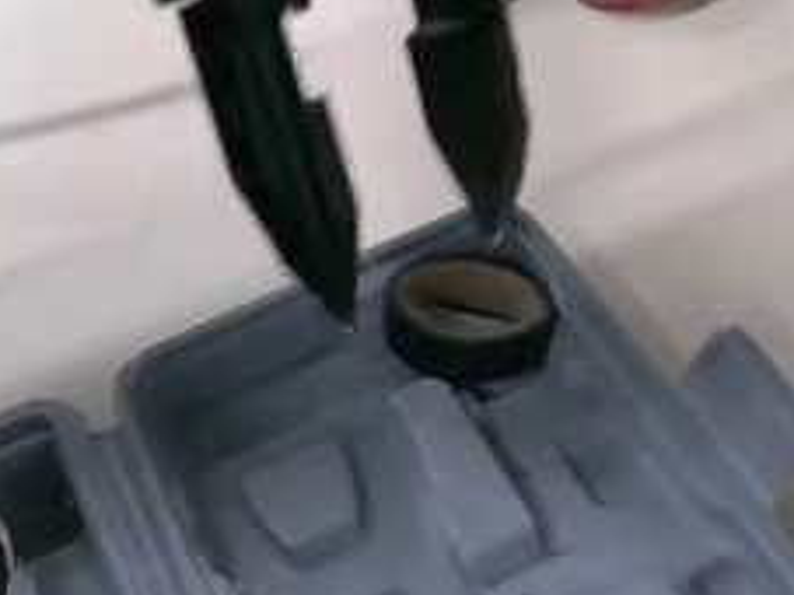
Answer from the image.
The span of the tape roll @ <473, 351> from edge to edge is 4.5 cm.
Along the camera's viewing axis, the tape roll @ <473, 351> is 34.1 cm out.
